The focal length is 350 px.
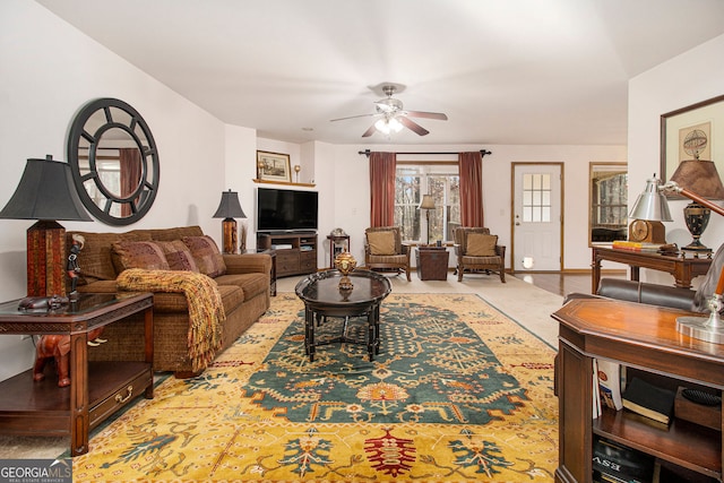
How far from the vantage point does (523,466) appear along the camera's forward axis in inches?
58.7

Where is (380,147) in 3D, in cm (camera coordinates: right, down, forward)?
(38, -190, 701)

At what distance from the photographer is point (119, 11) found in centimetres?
251

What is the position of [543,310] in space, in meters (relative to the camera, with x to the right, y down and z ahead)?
(2.14, 0.81, 4.09)

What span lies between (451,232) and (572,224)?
2418mm

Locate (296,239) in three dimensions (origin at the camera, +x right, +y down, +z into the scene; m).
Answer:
(-1.18, -0.04, 6.31)

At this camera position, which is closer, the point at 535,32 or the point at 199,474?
the point at 199,474

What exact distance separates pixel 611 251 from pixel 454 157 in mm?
4248

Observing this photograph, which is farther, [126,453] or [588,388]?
[126,453]

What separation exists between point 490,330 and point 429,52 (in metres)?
2.64

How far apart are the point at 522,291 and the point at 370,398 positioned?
12.9ft

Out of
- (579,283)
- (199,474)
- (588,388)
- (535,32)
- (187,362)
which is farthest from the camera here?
(579,283)

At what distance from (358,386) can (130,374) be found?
1.31m

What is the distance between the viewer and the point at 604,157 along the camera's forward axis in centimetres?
699

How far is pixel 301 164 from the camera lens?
23.0ft

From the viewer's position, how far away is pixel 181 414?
1903mm

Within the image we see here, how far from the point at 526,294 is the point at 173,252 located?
4.49 m

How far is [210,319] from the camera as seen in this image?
2338 millimetres

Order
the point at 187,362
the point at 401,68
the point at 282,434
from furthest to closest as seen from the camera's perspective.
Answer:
the point at 401,68
the point at 187,362
the point at 282,434

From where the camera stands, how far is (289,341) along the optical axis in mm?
3043

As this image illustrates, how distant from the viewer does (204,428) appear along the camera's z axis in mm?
1775

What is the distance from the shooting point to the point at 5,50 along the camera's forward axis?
2.17m

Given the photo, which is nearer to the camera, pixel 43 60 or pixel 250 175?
pixel 43 60
